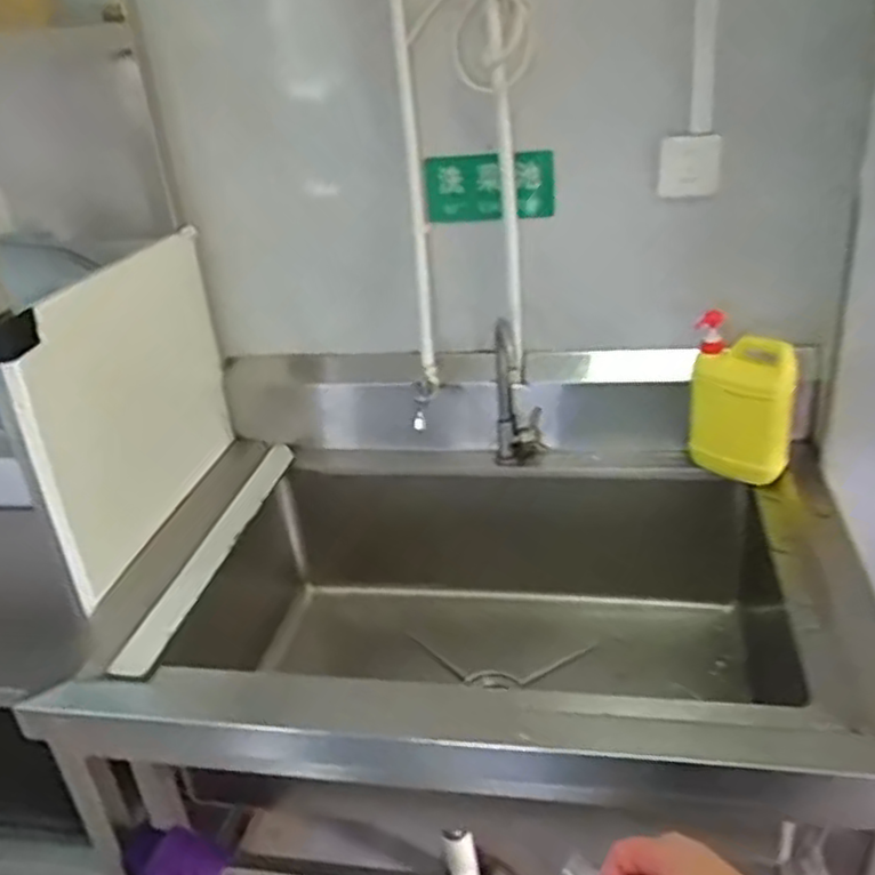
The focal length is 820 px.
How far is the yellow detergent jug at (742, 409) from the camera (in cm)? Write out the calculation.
Edge pixels: (723, 312), (705, 470)
Physical size ≈ 25.1 cm
Size in pixels = √((723 − 705)² + (470 − 312)²) = 159 px
Depth = focal length × physical size / size in pixels = 820 × 25.1 / 159 = 129.4 cm
